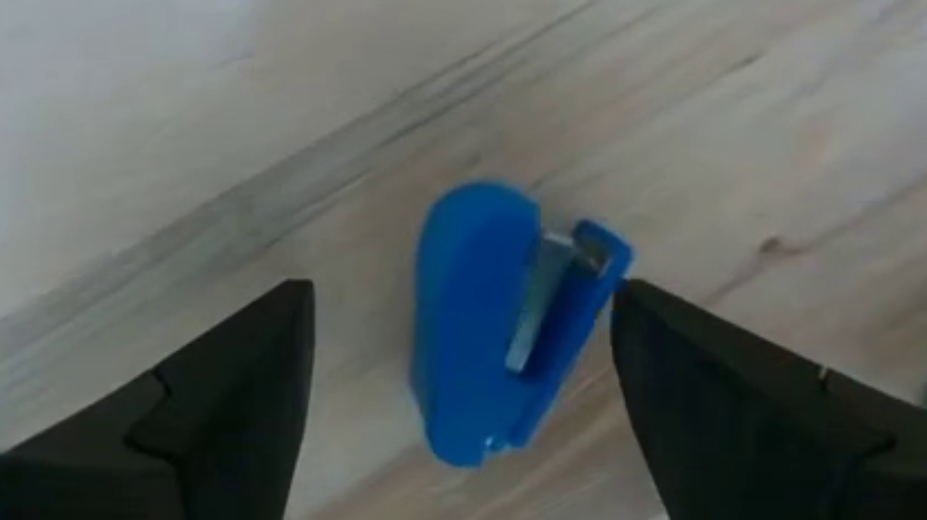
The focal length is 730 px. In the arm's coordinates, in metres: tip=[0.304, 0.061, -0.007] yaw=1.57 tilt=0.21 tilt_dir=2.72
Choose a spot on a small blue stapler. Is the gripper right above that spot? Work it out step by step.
Small blue stapler: pixel (492, 322)
Where the gripper would land: (469, 309)
Gap right in the image ≈ 0.003 m
Gap up in the image ≈ -0.001 m
Image right, in the arm's axes = (cos(yaw), sin(yaw)) = (cos(1.57), sin(1.57)) = (0.001, 1.000)
Image up, in the arm's axes = (-sin(yaw), cos(yaw)) = (-1.000, 0.001)
Move = gap right × image right + gap up × image up = 0.003 × (0.001, 1.000) + (-0.001) × (-1.000, 0.001) = (0.001, 0.003) m
New position = tip + move = (0.304, 0.061) + (0.001, 0.003) = (0.305, 0.064) m
Length of the move = √(0.001² + 0.003²) = 0.003 m
Lined up (within 0.02 m)? 0.003 < 0.02, so yes
